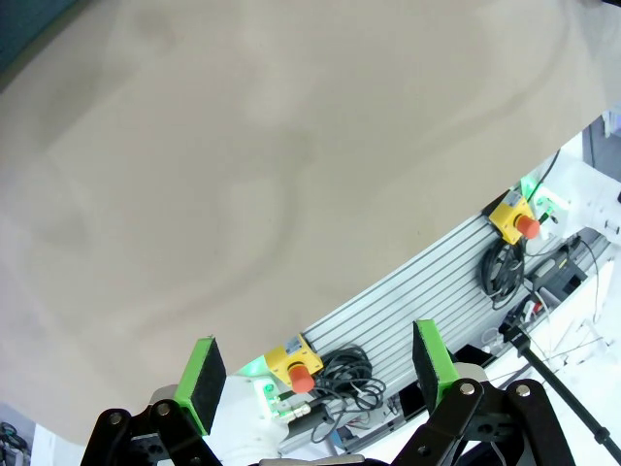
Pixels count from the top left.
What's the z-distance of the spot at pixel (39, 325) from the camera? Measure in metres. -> 0.296 m
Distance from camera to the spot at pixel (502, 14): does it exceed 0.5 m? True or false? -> false
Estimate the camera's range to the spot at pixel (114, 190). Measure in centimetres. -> 26.8 cm
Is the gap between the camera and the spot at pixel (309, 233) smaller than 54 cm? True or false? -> true
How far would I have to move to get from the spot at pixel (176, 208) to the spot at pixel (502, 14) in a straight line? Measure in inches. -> 15.9 in
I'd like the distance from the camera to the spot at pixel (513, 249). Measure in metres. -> 0.681 m
